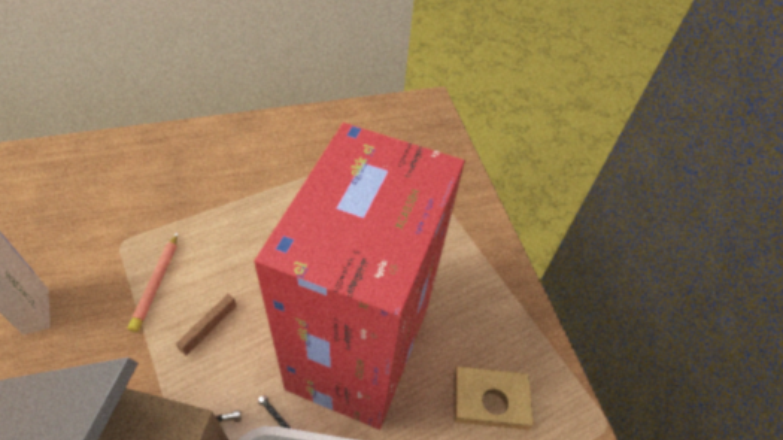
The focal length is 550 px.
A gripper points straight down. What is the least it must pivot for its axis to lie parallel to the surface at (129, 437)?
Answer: 90 deg.
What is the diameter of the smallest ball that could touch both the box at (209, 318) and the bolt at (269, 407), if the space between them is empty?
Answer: 7.7 centimeters.
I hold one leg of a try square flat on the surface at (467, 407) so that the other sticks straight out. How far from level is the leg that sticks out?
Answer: 90 deg.
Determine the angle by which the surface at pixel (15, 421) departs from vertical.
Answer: 49 deg.
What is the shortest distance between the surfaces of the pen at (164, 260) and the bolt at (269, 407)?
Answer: 12.6 centimeters.
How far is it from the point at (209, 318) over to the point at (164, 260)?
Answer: 8.3 centimeters.
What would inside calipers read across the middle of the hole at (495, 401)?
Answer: 2.2 centimeters.
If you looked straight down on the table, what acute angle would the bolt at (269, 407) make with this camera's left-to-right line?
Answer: 45 deg.
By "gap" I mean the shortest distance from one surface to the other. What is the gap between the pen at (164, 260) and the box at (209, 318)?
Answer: 4.1 centimeters.
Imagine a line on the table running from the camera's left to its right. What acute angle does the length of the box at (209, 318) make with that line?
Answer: 55 deg.
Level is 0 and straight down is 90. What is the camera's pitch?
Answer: 52 deg.
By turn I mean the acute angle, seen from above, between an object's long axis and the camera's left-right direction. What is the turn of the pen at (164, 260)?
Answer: 82 deg.
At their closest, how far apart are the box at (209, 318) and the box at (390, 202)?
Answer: 7.6 centimeters.
